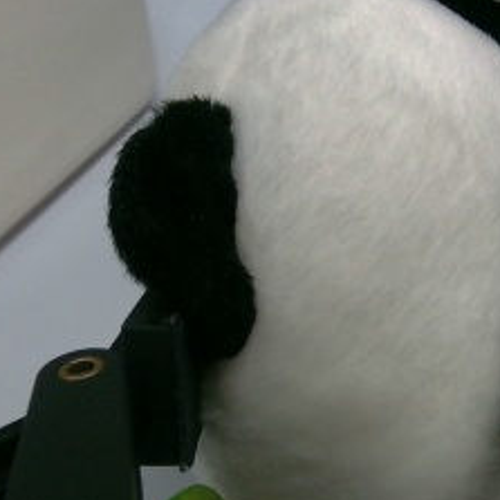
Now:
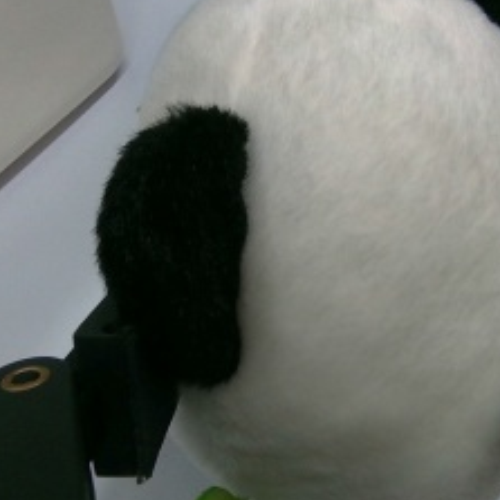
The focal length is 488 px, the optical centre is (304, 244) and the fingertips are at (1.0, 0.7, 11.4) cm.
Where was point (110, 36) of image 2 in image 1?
[146, 74]
